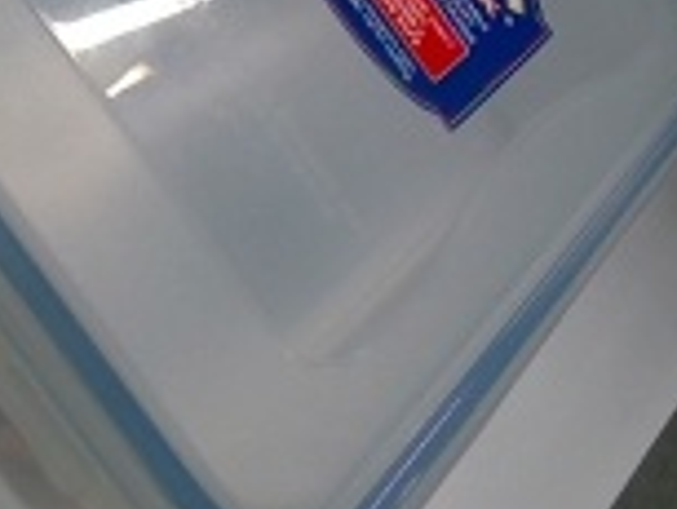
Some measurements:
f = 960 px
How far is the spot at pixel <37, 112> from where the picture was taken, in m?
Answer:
0.12
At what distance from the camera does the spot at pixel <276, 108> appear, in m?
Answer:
0.14
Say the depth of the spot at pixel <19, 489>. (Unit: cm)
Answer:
17
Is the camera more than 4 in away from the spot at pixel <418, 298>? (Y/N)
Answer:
Y
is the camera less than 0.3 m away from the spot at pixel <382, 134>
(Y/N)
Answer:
Y
